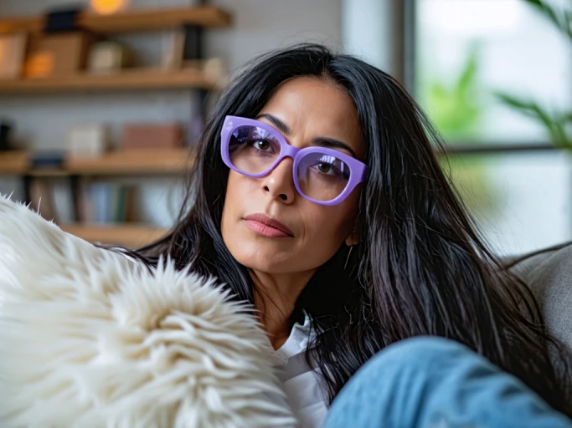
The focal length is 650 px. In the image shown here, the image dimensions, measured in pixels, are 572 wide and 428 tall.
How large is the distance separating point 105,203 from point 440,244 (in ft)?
9.36

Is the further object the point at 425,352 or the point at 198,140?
the point at 198,140

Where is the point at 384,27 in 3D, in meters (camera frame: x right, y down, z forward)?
(0.50, -0.94, 3.28)

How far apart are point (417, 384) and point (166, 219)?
3.10 meters

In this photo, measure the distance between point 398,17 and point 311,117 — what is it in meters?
2.47

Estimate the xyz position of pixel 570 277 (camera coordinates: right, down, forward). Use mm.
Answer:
(439, 98, 1006)

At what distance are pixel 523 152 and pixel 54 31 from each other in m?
2.60

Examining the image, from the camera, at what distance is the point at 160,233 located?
321cm

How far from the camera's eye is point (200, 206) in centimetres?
118

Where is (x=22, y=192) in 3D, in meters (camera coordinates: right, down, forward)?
(-1.54, -0.12, 3.83)

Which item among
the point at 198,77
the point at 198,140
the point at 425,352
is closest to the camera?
the point at 425,352

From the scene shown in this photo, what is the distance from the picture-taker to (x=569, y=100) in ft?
10.6

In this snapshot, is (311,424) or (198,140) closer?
(311,424)

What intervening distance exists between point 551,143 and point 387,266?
251 centimetres

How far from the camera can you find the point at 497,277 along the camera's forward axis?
108 cm

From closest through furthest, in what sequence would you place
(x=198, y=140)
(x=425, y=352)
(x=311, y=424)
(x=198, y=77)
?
(x=425, y=352) < (x=311, y=424) < (x=198, y=140) < (x=198, y=77)

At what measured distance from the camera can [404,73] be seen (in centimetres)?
344

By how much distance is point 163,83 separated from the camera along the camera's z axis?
11.4 ft

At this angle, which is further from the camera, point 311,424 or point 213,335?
point 311,424

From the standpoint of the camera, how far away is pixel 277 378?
0.88 m

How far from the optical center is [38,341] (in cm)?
75

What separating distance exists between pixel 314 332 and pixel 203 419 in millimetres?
428

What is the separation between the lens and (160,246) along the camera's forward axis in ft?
4.00
